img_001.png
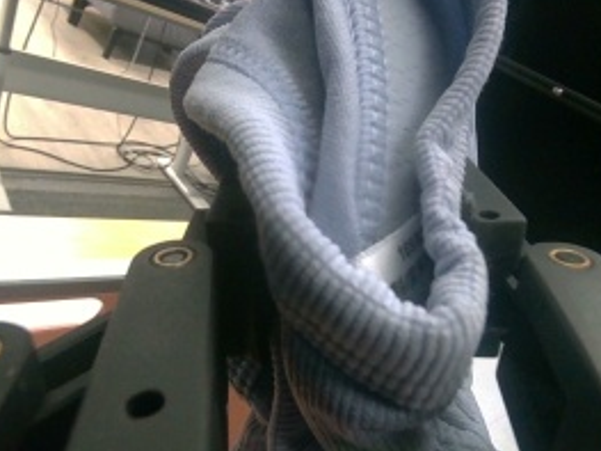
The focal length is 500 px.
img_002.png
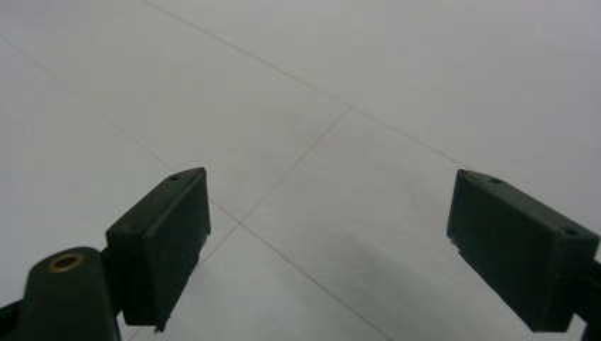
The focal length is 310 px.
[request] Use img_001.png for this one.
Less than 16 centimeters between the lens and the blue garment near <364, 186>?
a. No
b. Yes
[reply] b
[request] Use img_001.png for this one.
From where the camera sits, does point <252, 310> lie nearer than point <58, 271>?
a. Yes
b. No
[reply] a
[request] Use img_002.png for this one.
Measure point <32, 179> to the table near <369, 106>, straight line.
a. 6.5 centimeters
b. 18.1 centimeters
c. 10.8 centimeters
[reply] b
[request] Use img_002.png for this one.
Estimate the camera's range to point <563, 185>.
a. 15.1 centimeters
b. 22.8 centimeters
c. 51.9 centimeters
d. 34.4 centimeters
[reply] a
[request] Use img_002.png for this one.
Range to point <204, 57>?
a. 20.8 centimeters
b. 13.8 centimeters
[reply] a
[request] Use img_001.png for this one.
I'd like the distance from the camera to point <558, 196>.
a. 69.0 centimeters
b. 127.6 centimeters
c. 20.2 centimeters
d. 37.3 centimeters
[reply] b
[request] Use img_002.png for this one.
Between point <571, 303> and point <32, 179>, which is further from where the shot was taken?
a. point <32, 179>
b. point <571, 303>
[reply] a
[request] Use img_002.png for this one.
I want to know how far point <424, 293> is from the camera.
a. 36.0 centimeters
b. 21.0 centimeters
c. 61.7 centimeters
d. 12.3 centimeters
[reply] d
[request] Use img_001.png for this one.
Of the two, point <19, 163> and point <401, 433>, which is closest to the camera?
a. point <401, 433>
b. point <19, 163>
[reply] a
